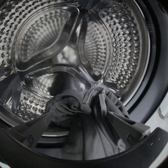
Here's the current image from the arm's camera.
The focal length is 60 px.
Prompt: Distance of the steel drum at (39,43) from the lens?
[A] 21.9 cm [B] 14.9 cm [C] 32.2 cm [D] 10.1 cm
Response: B

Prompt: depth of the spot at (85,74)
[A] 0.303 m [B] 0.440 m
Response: A

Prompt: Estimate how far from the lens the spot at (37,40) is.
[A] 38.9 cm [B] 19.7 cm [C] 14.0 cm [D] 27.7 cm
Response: C

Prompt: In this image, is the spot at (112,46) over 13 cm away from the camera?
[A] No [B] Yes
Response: B

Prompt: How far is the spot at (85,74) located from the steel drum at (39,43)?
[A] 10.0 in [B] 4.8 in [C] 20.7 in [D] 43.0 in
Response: A

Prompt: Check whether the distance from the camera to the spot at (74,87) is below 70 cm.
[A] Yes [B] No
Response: A

